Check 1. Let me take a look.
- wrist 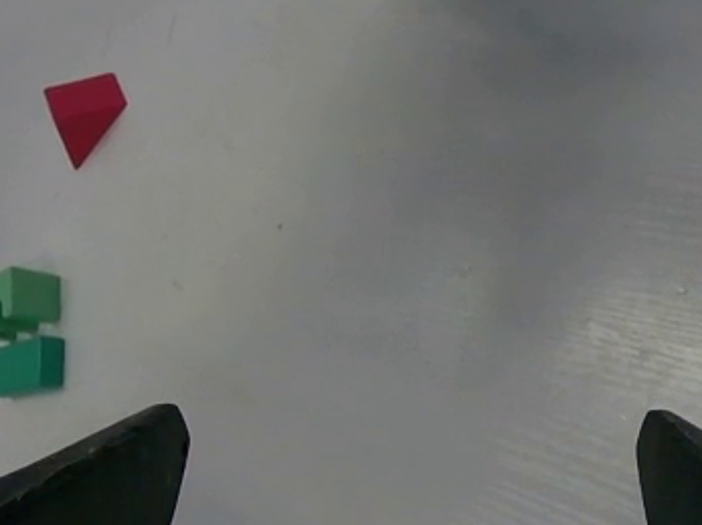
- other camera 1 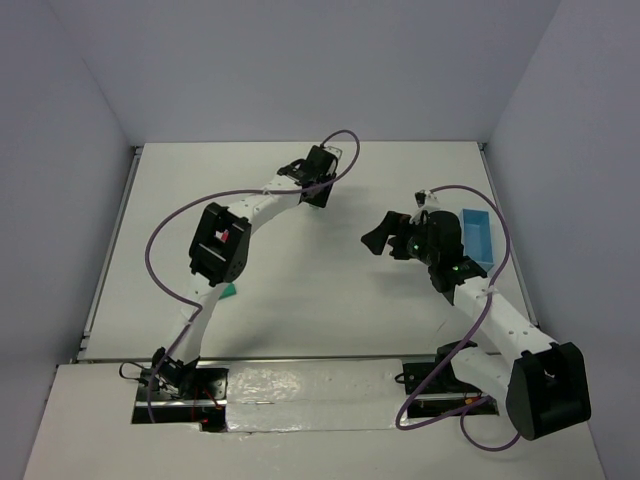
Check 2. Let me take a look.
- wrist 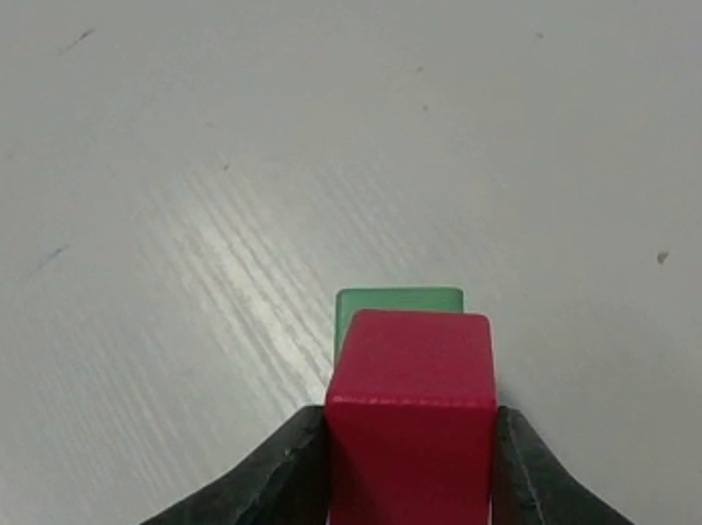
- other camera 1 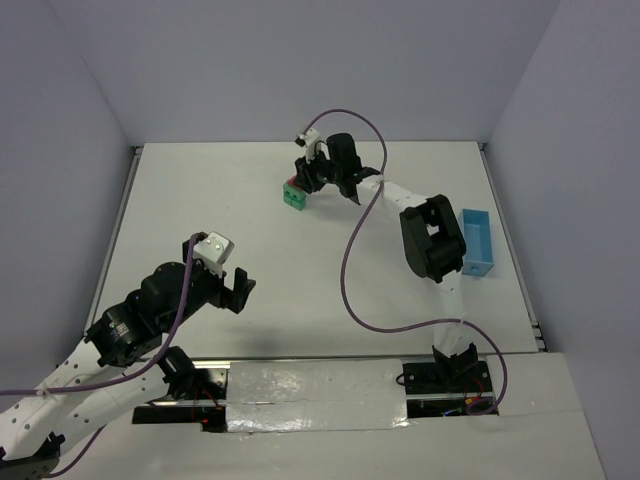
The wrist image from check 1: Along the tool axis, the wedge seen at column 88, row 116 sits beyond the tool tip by 306mm.
